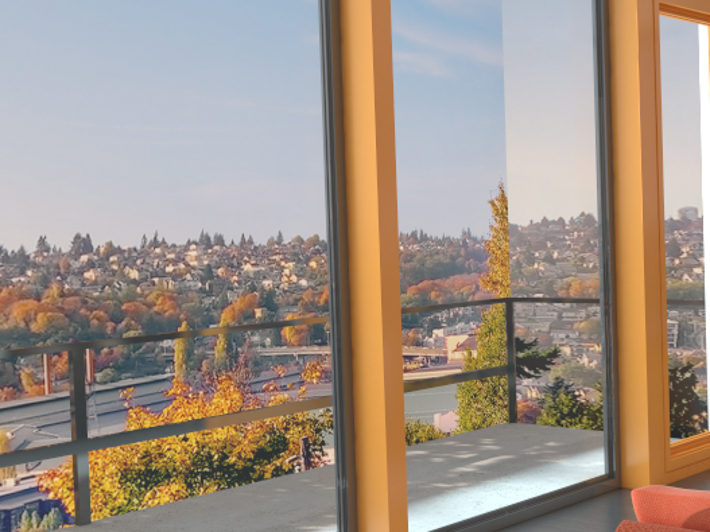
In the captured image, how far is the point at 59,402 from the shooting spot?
3.75m

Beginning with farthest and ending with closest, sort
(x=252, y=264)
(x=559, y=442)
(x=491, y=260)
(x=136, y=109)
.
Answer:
(x=559, y=442) > (x=491, y=260) > (x=252, y=264) > (x=136, y=109)

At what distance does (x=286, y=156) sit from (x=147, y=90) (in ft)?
2.12

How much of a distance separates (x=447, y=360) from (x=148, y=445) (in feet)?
5.17

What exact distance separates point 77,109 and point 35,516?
1.27m

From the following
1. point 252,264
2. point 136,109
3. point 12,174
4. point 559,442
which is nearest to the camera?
point 12,174

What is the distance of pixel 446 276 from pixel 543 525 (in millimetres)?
1243

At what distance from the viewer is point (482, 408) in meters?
5.30

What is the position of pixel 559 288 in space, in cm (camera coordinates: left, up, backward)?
(-99, -11, -574)

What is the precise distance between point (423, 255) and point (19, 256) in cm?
188

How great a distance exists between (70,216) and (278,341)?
97cm

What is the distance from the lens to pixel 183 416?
13.4 feet

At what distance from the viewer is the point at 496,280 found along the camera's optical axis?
5.38 meters

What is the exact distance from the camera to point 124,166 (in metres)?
3.94

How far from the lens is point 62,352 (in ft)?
12.3

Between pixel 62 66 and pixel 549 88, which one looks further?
pixel 549 88

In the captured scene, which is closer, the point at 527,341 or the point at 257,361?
the point at 257,361

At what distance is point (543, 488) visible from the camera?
5.63 metres

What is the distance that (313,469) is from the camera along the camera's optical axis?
454 cm

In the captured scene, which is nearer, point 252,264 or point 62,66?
point 62,66

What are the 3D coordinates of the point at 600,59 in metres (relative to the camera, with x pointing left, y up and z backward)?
(-1.24, 1.04, -6.00)

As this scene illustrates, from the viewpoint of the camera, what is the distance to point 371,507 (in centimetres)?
462

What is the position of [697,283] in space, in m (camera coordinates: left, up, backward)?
(-1.90, -0.10, -6.56)
